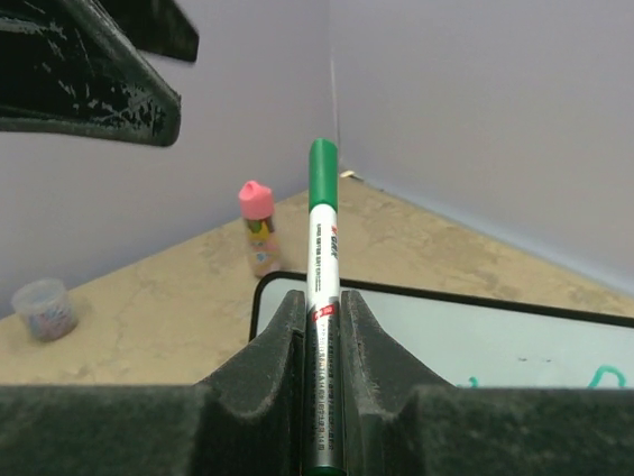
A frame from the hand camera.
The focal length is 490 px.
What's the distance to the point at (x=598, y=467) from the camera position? 3.1 centimeters
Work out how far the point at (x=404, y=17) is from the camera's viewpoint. 70.7 centimeters
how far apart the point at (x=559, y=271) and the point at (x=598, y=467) 65.9 centimeters
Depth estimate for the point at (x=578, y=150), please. 57.4 centimeters
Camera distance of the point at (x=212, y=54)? 72.8 centimeters
